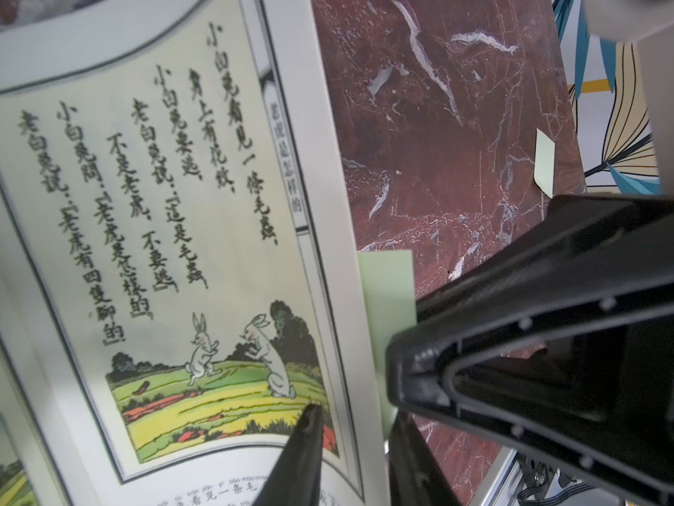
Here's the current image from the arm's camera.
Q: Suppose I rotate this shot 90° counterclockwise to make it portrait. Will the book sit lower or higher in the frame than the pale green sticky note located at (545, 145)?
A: lower
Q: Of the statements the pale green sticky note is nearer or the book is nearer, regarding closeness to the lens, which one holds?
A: the book is nearer
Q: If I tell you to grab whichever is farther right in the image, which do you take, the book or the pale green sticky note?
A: the pale green sticky note
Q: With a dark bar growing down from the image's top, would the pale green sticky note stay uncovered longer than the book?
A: no
